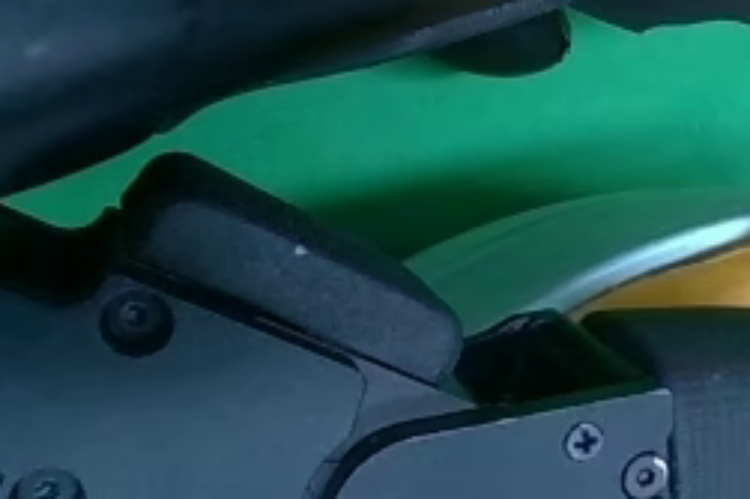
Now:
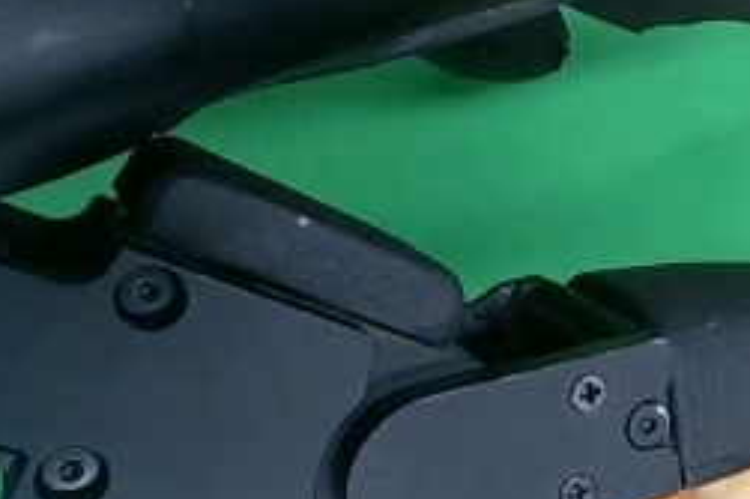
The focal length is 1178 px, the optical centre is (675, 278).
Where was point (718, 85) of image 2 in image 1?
[732, 96]
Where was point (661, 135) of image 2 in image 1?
[668, 145]
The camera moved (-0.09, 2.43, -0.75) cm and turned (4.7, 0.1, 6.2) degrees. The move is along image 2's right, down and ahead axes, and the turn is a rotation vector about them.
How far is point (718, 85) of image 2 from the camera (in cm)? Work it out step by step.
Match in image 1: (732, 96)
Lens distortion: small
Without the rotation = (732, 96) rotated by (-4.7, -0.1, -6.2) degrees = (715, 189)
Shift in y = 189 - 85 = 104 px
Pixels from centre = 189 - 278 = -89 px
Depth = (focal length * move down - pixels from centre * move ahead) / shift = (1178 * 2.43 - (-89) * (-0.75)) / 104 = (2862.54 - 66.75) / 104 = 2795.79 / 104 = 26.9 cm
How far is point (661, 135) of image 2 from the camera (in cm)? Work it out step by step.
Match in image 1: (668, 145)
Lens distortion: small
Without the rotation = (668, 145) rotated by (-4.7, -0.1, -6.2) degrees = (657, 244)
Shift in y = 244 - 135 = 109 px
Pixels from centre = 244 - 278 = -34 px
Depth = (focal length * move down - pixels from centre * move ahead) / shift = (1178 * 2.43 - (-34) * (-0.75)) / 109 = (2862.54 - 25.5) / 109 = 2837.04 / 109 = 26.0 cm
